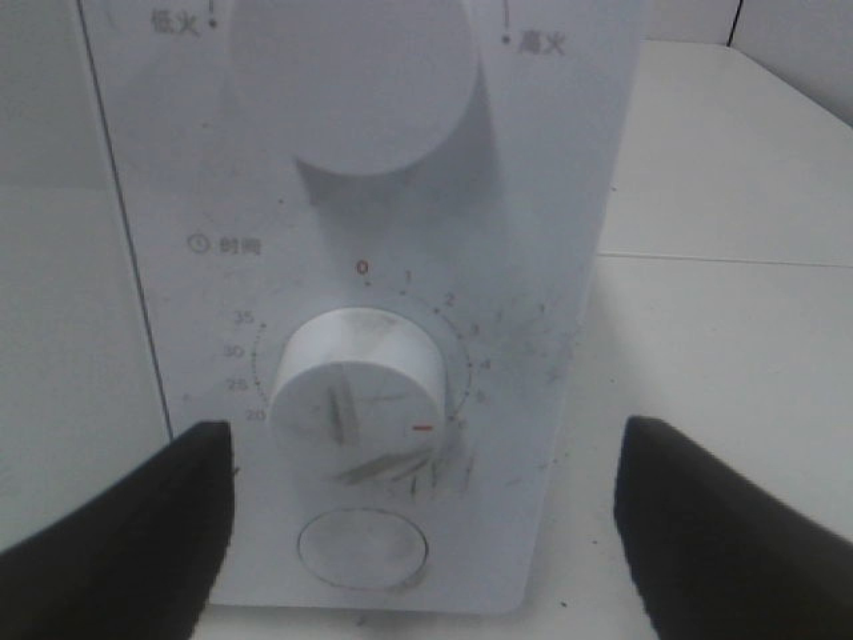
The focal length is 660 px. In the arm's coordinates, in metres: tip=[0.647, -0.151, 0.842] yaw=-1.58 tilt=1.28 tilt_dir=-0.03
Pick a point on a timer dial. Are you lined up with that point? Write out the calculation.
Timer dial: at (361, 386)
Going straight down, the gripper lands: below the picture
Gap right in the picture: about -0.013 m
Gap up in the picture: about 0.017 m
Picture right, in the arm's axes = (cos(yaw), sin(yaw)) = (cos(-1.58), sin(-1.58)) = (-0.009, -1.000)
Picture up, in the arm's axes = (-sin(yaw), cos(yaw)) = (1.000, -0.009)
Move = gap right * picture right + gap up * picture up = -0.013 * (-0.009, -1.000) + 0.017 * (1.000, -0.009) = (0.017, 0.013) m
Target = tip + move = (0.647, -0.151) + (0.017, 0.013) = (0.664, -0.138) m
Length of the move = sqrt(0.017^2 + 0.013^2) = 0.021 m
Lined up (within 0.02 m)? 0.021 >= 0.02, so no
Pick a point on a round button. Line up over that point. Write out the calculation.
Round button: at (364, 551)
Going straight down, the gripper lands: below the picture
Gap right in the picture: about -0.011 m
Gap up in the picture: about 0.028 m
Picture right, in the arm's axes = (cos(yaw), sin(yaw)) = (cos(-1.58), sin(-1.58)) = (-0.009, -1.000)
Picture up, in the arm's axes = (-sin(yaw), cos(yaw)) = (1.000, -0.009)
Move = gap right * picture right + gap up * picture up = -0.011 * (-0.009, -1.000) + 0.028 * (1.000, -0.009) = (0.028, 0.011) m
Target = tip + move = (0.647, -0.151) + (0.028, 0.011) = (0.675, -0.140) m
Length of the move = sqrt(0.028^2 + 0.011^2) = 0.030 m
Already lined up (within 0.02 m)? 0.030 >= 0.02, so no
